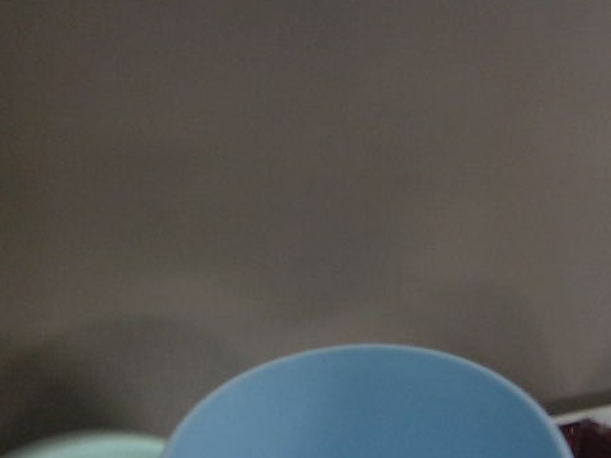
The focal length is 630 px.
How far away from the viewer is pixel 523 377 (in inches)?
14.59

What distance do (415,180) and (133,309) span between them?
0.146m

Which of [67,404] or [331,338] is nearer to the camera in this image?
[67,404]

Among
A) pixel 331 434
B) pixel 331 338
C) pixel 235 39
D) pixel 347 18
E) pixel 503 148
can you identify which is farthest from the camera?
pixel 503 148

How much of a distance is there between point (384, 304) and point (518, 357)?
110 millimetres

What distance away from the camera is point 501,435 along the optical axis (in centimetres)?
16.0

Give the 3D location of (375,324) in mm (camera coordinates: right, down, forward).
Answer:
(35, 47, 308)

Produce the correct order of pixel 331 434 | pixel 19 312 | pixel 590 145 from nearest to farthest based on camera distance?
1. pixel 331 434
2. pixel 19 312
3. pixel 590 145

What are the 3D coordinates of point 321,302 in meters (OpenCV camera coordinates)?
(0.008, 0.034, 0.290)

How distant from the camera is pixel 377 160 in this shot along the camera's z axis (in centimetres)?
29.4

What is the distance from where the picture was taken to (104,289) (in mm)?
237

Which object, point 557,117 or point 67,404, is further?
point 557,117

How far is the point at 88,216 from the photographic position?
0.231 m

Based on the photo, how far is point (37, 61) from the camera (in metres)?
0.215

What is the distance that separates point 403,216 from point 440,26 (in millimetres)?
92

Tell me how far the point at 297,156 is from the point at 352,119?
0.108 ft

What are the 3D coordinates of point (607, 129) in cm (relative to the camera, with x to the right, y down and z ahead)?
(18.3, -6.0, 38.0)

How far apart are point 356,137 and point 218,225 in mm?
77

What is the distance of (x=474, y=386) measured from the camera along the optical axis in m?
0.165

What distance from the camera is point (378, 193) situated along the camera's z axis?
0.297 meters

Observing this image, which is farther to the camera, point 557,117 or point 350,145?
point 557,117

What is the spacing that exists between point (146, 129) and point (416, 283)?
155mm

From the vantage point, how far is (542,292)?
1.215 ft
